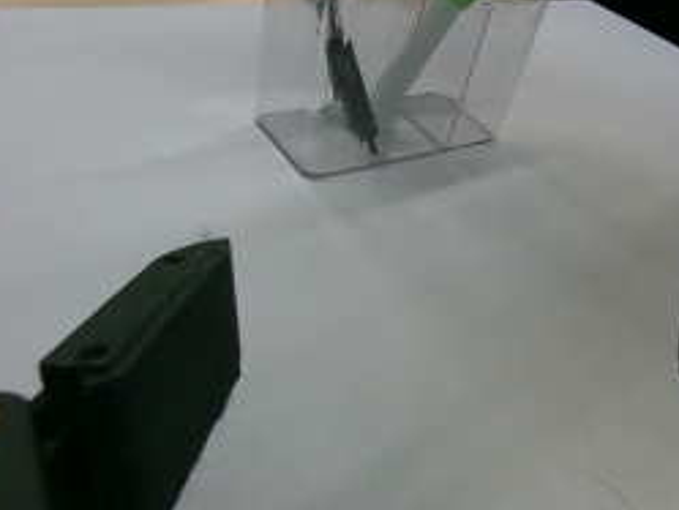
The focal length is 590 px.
Of point x=508, y=473 and point x=388, y=17, the one farther from the camera is point x=388, y=17.
For point x=219, y=9 versus the black pen at x=342, y=72, closer to the camera is the black pen at x=342, y=72.
Point x=263, y=495 appears at a camera distance of 16.1 cm.
From where the picture was taken, point x=560, y=285 is about 24.4 cm away.
When point x=61, y=233 and point x=369, y=205 are compared by camera distance, the farther is point x=369, y=205.
The black pen at x=342, y=72 and point x=219, y=9 are 20.5 cm apart.
